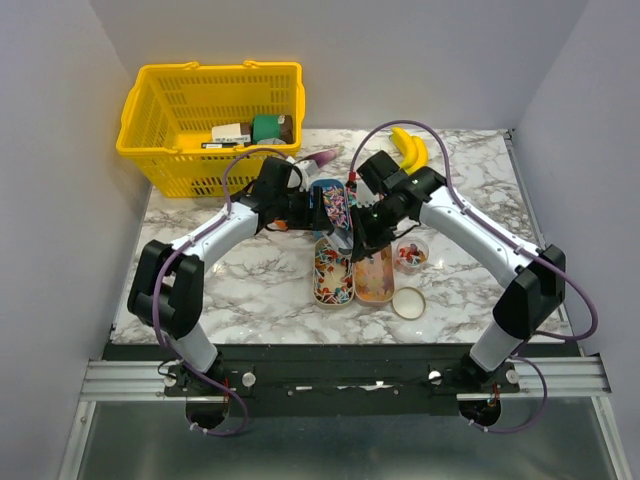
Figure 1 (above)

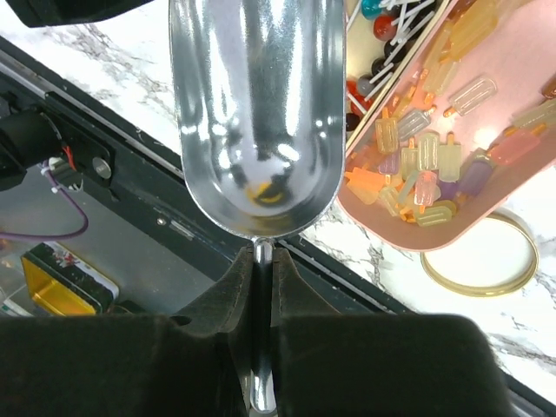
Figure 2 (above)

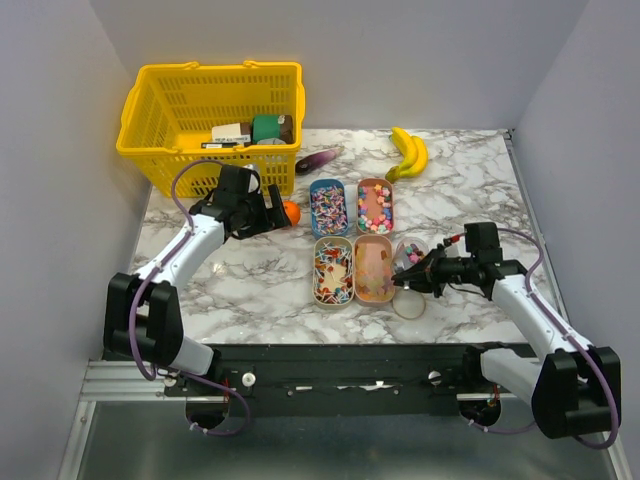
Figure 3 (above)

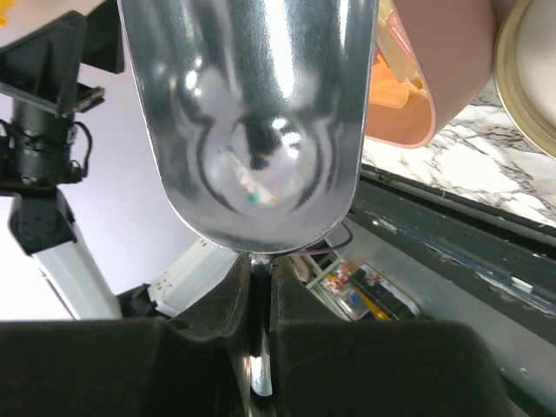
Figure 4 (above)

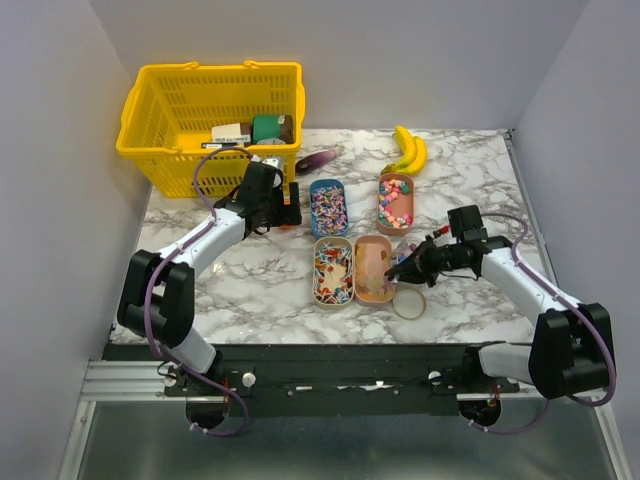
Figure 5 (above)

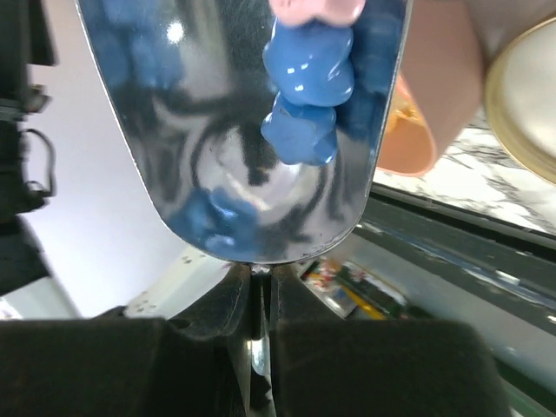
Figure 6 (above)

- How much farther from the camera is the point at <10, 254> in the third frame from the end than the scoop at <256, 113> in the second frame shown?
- 22.7 in
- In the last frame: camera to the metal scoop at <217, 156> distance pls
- 3.8 in
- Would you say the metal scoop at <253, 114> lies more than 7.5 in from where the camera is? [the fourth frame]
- no
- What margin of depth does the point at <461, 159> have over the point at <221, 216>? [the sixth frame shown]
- 3.9 in
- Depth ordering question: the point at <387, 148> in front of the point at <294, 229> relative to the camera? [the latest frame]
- no
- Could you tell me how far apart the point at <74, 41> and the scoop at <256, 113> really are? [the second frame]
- 13.9 in
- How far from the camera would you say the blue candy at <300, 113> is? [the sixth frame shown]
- 3.5 in
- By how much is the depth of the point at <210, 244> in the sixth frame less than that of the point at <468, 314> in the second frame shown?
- 8.7 in
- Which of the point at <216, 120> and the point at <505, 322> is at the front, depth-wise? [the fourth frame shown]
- the point at <216, 120>
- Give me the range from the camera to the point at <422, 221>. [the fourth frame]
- 13.4 in
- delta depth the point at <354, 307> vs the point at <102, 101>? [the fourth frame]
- 18.4 in
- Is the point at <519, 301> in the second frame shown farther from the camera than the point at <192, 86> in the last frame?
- yes
